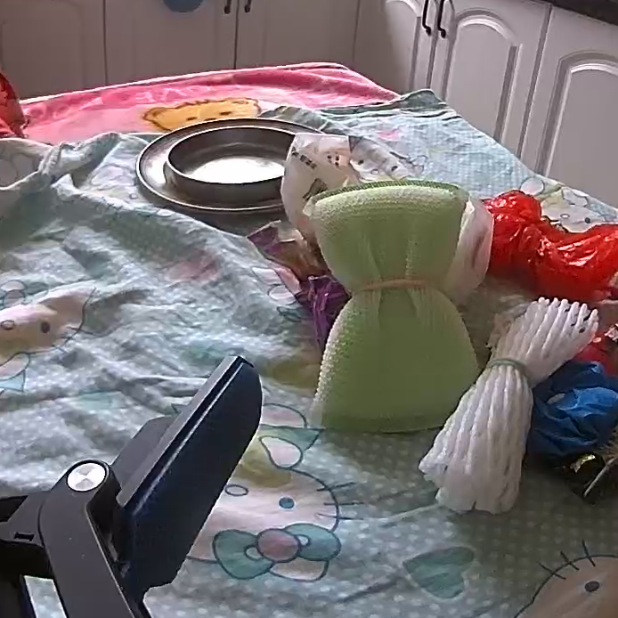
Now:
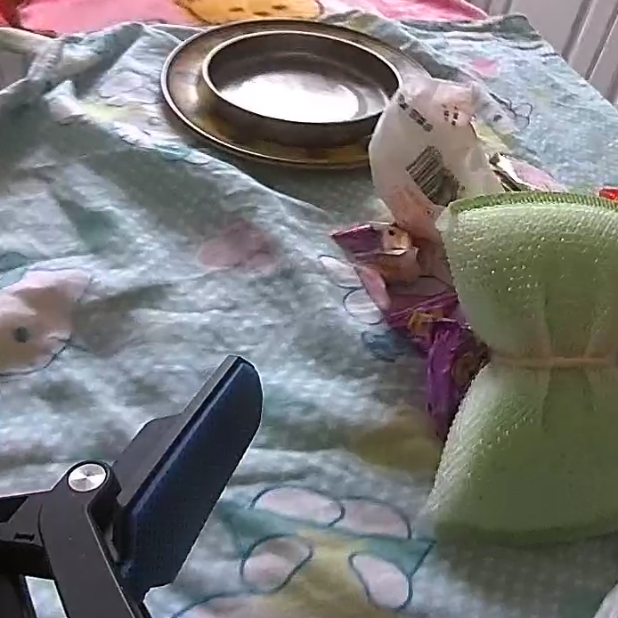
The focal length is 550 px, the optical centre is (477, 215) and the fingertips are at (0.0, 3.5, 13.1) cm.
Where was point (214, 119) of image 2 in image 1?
[177, 191]
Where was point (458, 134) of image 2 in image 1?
[339, 170]
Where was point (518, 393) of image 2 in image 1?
[361, 309]
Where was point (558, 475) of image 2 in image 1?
[398, 366]
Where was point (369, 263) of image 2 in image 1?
[285, 265]
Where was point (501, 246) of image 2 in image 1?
[339, 214]
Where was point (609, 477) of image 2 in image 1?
[445, 373]
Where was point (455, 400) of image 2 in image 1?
[328, 328]
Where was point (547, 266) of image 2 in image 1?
[372, 223]
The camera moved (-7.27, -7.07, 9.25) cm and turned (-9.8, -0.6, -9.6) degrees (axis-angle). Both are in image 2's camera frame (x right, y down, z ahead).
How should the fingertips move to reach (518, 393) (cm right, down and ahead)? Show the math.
Match in image 1: (361, 309)
Lens distortion: small
With the camera's turn undone = (361, 309) rotated by (9.8, 0.6, 9.6) degrees = (362, 195)
Shift in y = 195 - 393 = -198 px
Pixels from centre = 195 - 215 = -20 px
Depth = (focal length * move down - pixels from centre * move ahead) / shift = (550 * (-7.07) - (-20) * 9.25) / (-198) = (-3888.5 - (-185)) / (-198) = -3703.5 / (-198) = 18.7 cm
Right of the camera ~ 1.4 cm
Down from the camera ~ 6.3 cm
From the fingertips = (right, down, depth) - fingertips = (1.4, 6.3, 18.7) - (0.0, 3.5, 13.1) = (1.4, 2.8, 5.6) cm
Would closing now pinch that exact spot? no
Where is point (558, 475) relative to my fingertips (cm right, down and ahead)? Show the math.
Match in image 1: (398, 366)
Lens distortion: too large to triangulate
Estimated depth ~ 17.7 cm
Right of the camera ~ 2.9 cm
Down from the camera ~ 9.2 cm
From the fingertips = (right, down, depth) - fingertips = (2.9, 9.2, 17.7) - (0.0, 3.5, 13.1) = (2.9, 5.7, 4.6) cm
Would closing now pinch that exact spot? no
